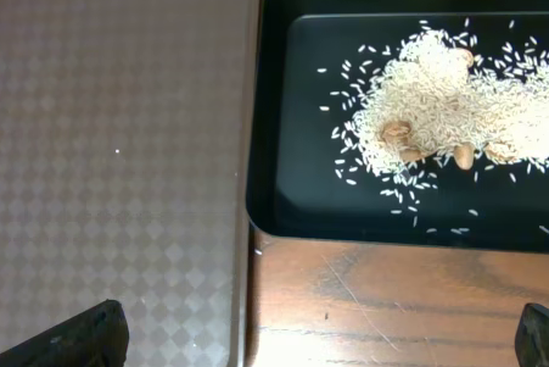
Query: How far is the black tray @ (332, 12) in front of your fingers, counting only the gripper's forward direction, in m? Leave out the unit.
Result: 0.266
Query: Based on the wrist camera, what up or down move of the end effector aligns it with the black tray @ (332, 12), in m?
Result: up: 0.071
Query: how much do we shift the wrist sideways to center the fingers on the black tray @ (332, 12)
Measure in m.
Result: right: 0.011
